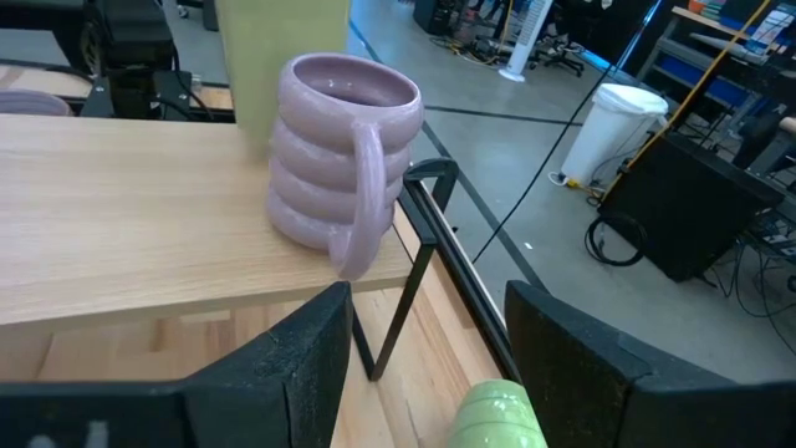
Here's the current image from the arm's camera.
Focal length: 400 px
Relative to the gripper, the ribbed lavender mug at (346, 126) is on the left.
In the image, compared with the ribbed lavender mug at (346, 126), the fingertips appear lower.
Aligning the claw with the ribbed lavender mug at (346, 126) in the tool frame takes 3.5 centimetres to the left and 3.1 centimetres up.
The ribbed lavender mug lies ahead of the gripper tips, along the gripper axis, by 10.9 centimetres.
